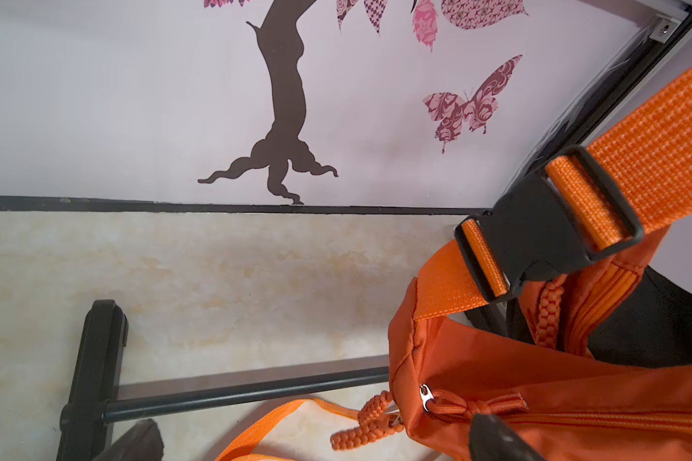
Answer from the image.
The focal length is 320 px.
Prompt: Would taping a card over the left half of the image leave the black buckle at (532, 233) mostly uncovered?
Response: Yes

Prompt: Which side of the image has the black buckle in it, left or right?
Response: Right

